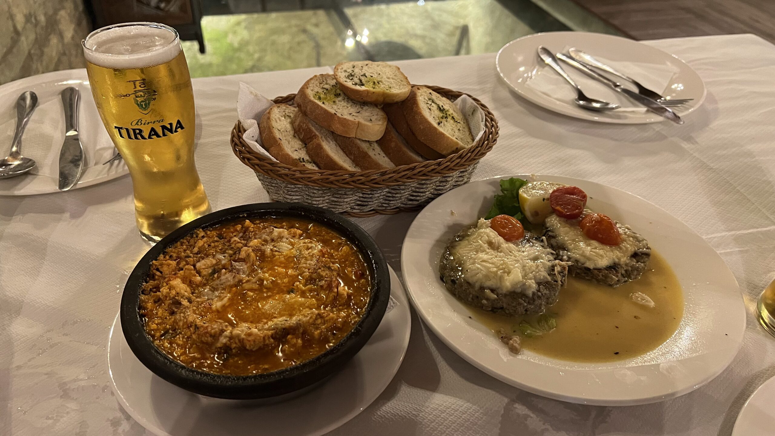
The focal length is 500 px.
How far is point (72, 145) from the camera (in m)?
0.573
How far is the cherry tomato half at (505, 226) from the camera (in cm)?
45.4
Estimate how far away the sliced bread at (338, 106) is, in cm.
57.8
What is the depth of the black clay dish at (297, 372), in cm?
31.2
